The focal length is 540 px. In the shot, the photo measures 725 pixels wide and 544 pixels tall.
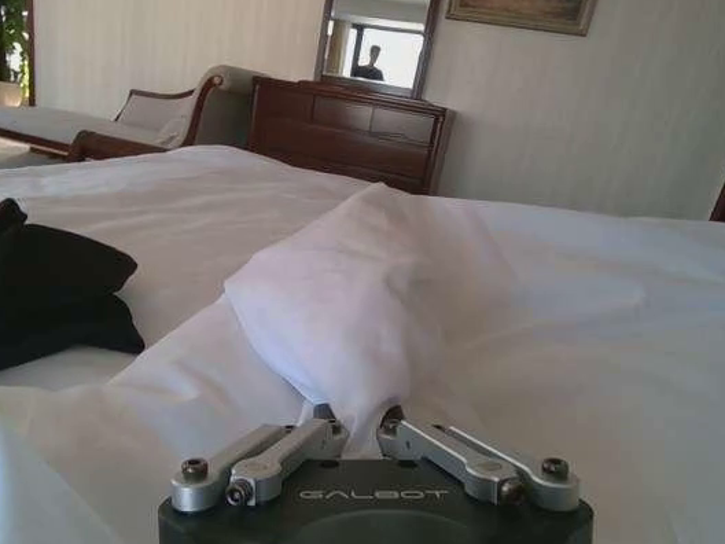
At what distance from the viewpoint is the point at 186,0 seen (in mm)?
3550

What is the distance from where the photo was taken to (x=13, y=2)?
4754 mm

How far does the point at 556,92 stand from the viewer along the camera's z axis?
3148 millimetres

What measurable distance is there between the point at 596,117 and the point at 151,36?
2.923m

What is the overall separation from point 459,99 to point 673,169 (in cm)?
124.8

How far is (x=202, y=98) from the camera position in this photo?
293.3 cm

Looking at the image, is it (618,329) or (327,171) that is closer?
(618,329)

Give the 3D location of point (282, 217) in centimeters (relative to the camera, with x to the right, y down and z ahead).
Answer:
(-14.4, -9.6, 96.0)

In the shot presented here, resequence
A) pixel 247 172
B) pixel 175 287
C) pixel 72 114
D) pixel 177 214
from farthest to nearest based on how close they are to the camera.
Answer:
pixel 72 114, pixel 247 172, pixel 177 214, pixel 175 287

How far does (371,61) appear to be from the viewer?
333.8 cm

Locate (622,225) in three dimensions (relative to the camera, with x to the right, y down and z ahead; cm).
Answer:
(20.6, -3.6, 44.1)

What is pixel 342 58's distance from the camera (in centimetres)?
337.1

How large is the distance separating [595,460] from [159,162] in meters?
1.193

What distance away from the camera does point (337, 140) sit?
10.042 feet

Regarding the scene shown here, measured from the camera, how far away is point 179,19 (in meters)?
3.596

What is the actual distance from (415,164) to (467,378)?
8.966ft

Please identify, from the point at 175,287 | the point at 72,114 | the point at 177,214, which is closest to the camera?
the point at 175,287

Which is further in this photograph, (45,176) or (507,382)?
(45,176)

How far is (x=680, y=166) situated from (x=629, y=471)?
328.5 centimetres

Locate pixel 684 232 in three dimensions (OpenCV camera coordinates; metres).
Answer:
(0.261, -0.031, 0.453)

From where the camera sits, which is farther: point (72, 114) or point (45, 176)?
point (72, 114)

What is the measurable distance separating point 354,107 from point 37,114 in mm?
2181

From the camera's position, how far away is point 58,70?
3.907m
